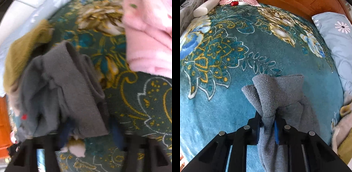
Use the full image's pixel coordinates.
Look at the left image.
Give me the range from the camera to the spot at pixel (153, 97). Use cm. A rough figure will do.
10 centimeters

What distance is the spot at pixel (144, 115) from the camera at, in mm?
110 millimeters

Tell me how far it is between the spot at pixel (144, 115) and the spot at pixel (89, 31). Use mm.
216 millimeters

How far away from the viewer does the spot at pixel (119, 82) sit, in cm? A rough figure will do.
14 centimeters

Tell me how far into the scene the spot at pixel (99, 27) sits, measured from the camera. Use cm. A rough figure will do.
17 centimeters

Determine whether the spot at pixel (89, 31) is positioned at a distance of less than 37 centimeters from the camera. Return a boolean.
true

